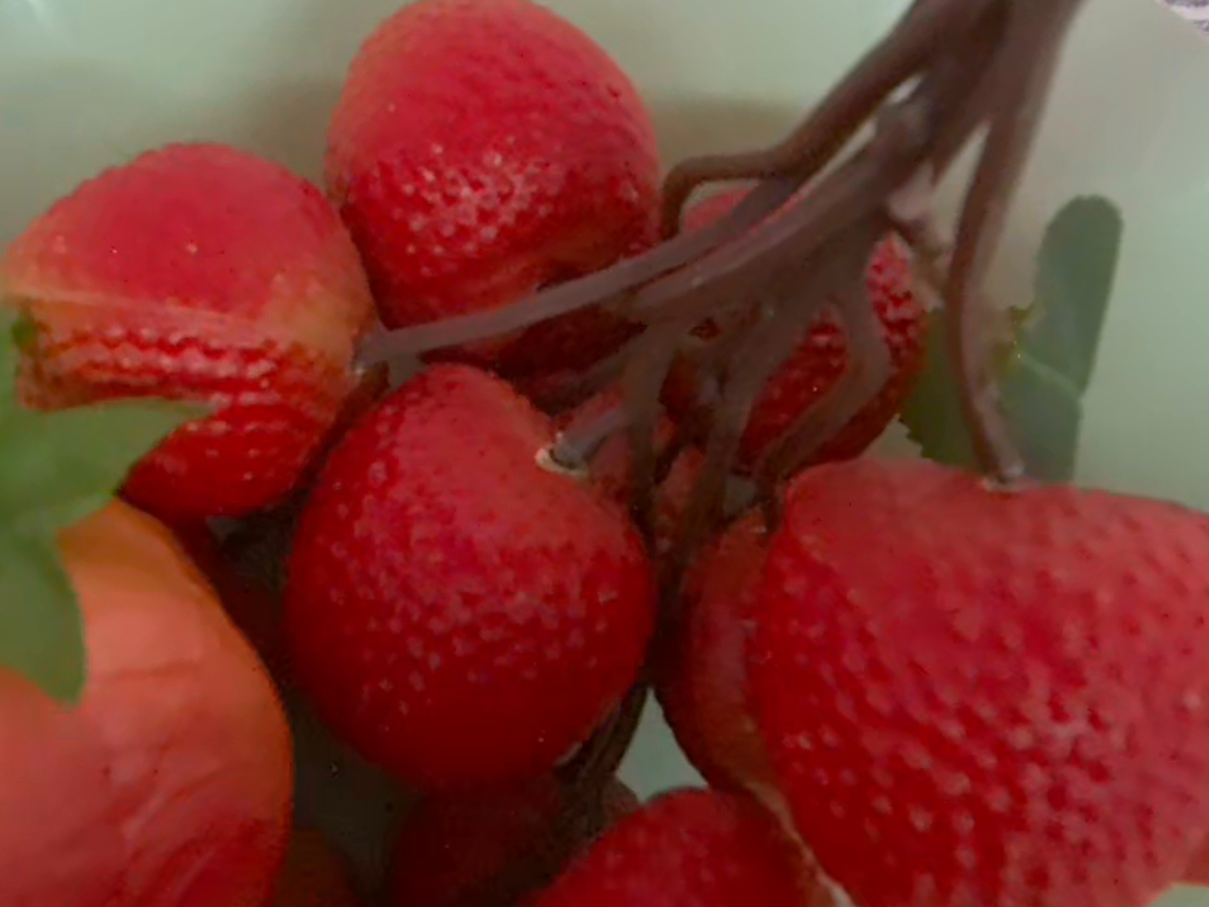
Suppose the fingers open to 0.016 m. Is the stalked strawberry at <182, 281> too wide to slip between them? Return JSON. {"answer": true}
In which horizontal direction must the stalked strawberry at <182, 281> be translated to be centred in the frame? Return JSON. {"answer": "right"}
